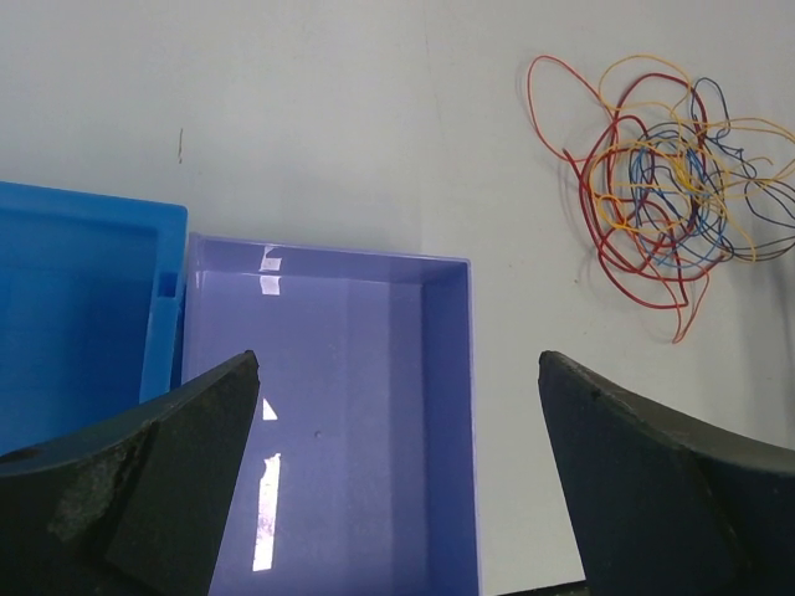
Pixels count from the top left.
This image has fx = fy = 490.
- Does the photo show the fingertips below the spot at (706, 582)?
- no
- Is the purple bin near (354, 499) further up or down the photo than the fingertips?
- down
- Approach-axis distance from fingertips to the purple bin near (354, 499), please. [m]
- 0.024 meters
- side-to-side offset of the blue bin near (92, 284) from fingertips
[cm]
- left: 18.2 centimeters
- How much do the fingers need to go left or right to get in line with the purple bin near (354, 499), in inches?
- left: 1.2 inches
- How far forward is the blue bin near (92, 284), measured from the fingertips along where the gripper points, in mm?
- 110 millimeters
